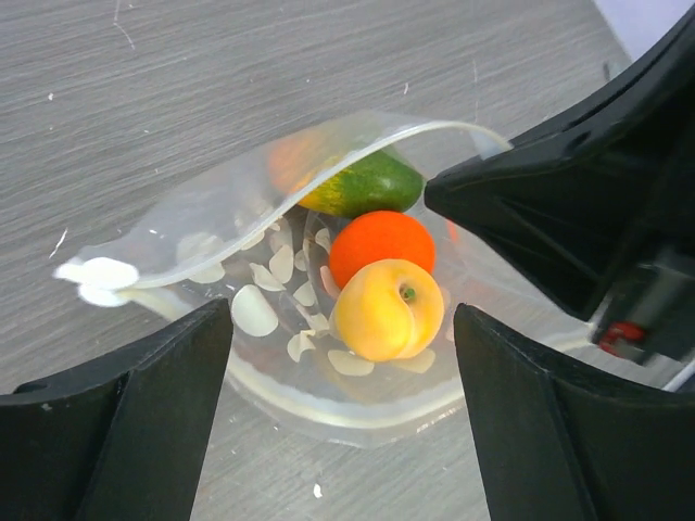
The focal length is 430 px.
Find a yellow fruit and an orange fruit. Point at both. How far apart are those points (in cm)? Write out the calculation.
Yellow fruit: pixel (389, 308), depth ≈ 23.7 cm
Orange fruit: pixel (384, 233), depth ≈ 29.5 cm
Gap across the image ≈ 4.5 cm
Depth gap = 29.5 - 23.7 = 5.8 cm
Total distance = sqrt(gap across the image^2 + depth gap^2) = sqrt(4.5^2 + 5.8^2) = 7.3 cm
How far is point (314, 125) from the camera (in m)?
0.397
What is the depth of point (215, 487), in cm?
30.6
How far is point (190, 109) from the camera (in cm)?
36.9
